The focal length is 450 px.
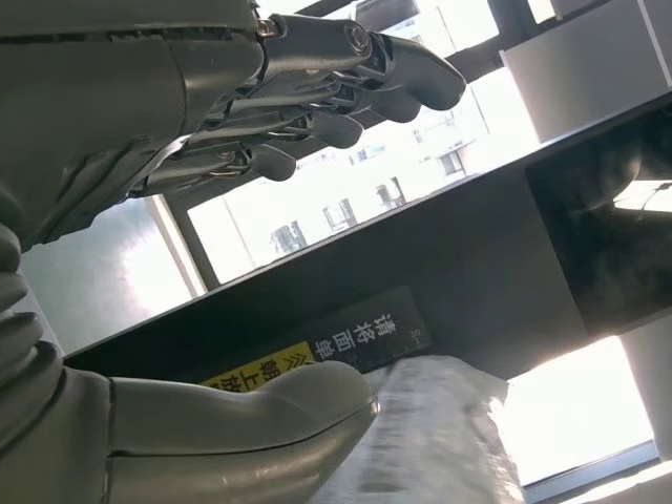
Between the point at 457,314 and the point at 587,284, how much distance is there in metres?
0.087

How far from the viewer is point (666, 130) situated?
0.295 metres

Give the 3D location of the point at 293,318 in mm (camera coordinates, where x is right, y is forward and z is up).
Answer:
(-30, 315, -46)

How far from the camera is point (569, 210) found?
29.7cm

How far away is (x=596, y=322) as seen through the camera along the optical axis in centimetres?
30.2

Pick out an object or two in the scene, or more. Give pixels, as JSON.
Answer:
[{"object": "parcel", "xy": [439, 431]}]

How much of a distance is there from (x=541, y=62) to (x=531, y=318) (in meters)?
1.917

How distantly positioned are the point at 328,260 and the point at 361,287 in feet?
0.095

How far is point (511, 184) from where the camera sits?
0.298m

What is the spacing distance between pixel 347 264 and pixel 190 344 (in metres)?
0.126

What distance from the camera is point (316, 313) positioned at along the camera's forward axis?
313mm

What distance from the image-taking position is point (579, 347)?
304 millimetres

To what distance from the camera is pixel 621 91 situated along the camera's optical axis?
6.022 feet

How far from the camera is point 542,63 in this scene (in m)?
1.875

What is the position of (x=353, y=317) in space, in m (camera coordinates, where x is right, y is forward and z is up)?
(0.012, 0.312, -0.045)
